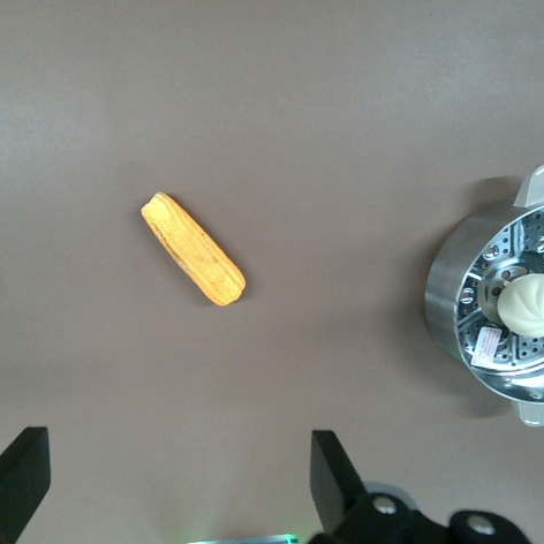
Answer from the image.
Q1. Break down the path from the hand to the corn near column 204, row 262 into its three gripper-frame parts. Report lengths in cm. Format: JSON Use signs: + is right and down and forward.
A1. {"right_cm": 0.4, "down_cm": -3.7, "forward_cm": 35.8}

